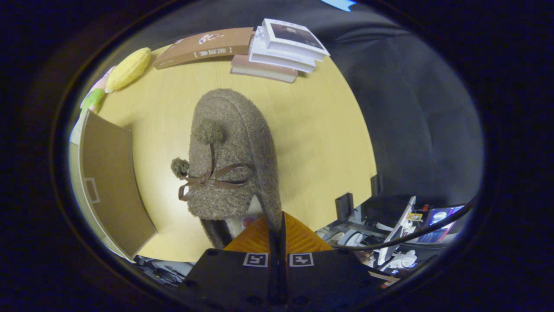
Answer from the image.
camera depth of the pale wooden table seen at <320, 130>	34.1 cm
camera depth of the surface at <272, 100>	30.2 cm
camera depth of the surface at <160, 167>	20.5 cm
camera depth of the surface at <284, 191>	29.2 cm
